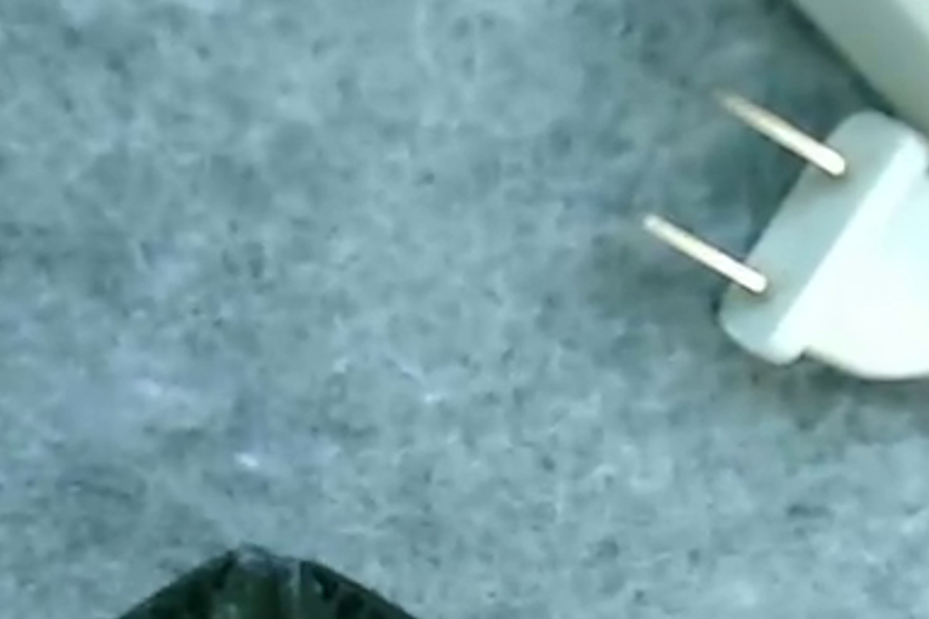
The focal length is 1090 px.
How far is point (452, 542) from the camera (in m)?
0.120
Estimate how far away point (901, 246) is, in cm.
10.1
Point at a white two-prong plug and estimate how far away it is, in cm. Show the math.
Location: (876, 275)
Opposite edges: (864, 376), (921, 136)
Size in the image = √((921 - 864)² + (376 - 136)²) = 247 px
Real size ≈ 2.3 cm
Distance = focal length · real size / size in the image = 1090 · 2.3 / 247 = 10.1 cm
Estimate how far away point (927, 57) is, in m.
0.092
